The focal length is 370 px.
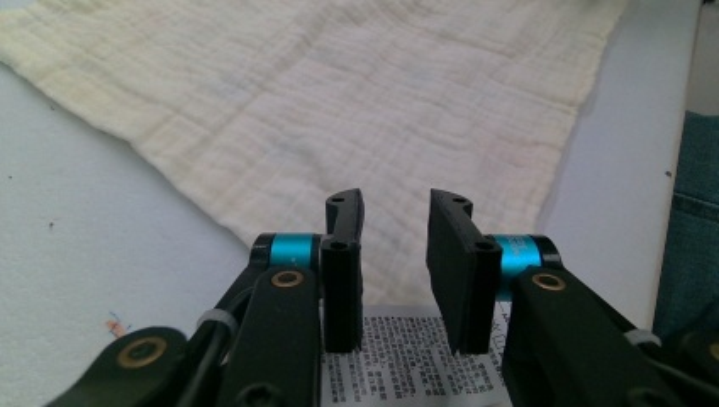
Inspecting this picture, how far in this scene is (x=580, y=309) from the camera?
61mm

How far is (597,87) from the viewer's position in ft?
0.632

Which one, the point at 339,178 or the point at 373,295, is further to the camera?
the point at 339,178

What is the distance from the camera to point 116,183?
14.7cm

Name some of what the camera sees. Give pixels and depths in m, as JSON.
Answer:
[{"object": "cloth", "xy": [339, 109], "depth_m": 0.175}, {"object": "printed white label", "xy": [399, 360], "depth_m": 0.115}]

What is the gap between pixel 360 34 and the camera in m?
0.209

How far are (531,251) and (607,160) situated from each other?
120 millimetres

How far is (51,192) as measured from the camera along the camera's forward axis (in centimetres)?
14.3

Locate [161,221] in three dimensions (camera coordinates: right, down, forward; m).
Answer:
(-0.075, 0.007, 0.139)

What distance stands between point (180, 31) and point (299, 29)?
66 millimetres

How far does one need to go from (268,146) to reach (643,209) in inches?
6.32

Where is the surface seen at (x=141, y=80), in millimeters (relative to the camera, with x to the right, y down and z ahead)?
(-108, -61, 181)

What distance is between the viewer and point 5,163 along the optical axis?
0.150m

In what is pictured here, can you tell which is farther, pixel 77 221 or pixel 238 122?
pixel 238 122

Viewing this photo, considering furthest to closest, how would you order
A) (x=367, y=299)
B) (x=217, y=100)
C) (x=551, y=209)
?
(x=217, y=100) → (x=551, y=209) → (x=367, y=299)

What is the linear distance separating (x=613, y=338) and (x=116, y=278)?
141mm

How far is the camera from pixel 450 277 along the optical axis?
8.4 centimetres

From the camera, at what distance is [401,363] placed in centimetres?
11.5
